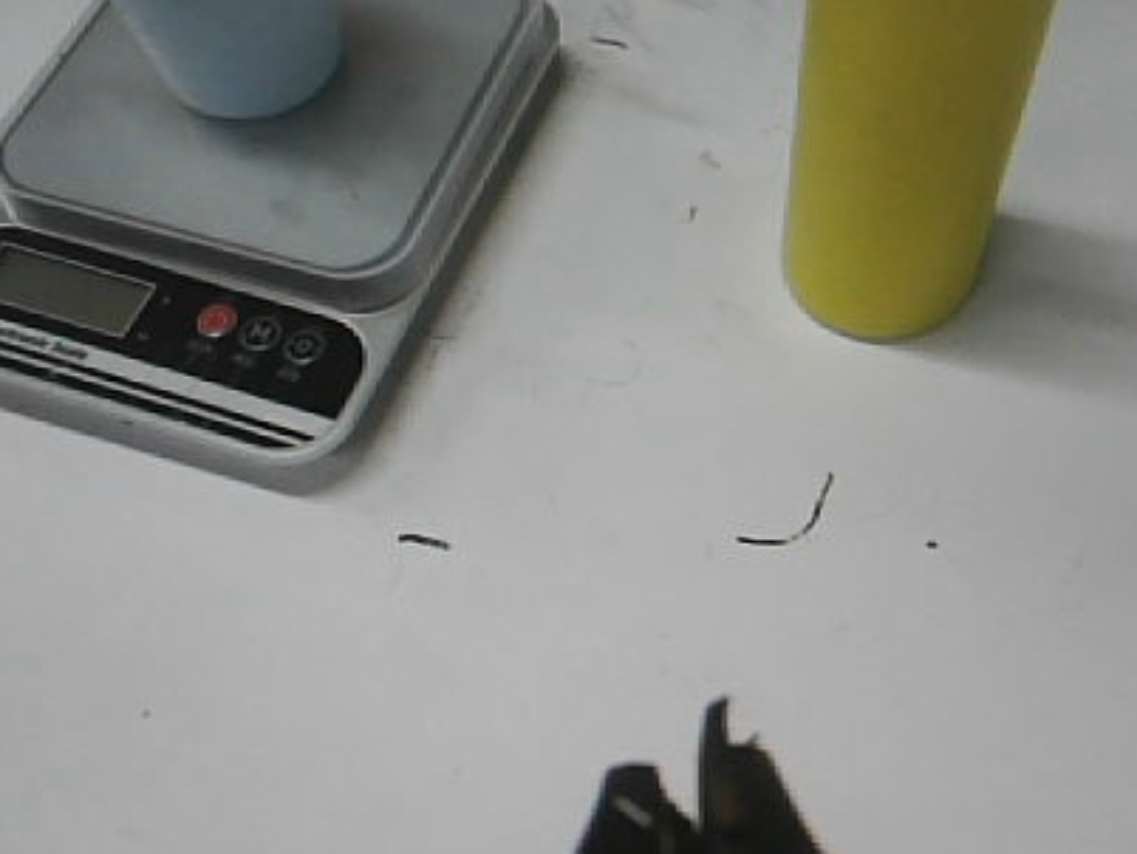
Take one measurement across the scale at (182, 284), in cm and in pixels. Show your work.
Physical size ≈ 15.0 cm
Opposite edges: (43, 71), (441, 286)
Size in pixels = √((441 − 43)² + (286 − 71)²) = 452 px
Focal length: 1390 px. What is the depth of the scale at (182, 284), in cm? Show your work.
Depth = focal length × physical size ÷ size in pixels = 1390 × 15.0 ÷ 452 = 46.1 cm
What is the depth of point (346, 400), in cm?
40.8
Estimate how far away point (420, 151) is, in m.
0.434
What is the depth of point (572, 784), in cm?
37.1
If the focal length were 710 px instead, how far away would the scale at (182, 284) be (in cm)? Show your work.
Depth = focal length × physical size ÷ size in pixels = 710 × 15.0 ÷ 452 = 23.6 cm
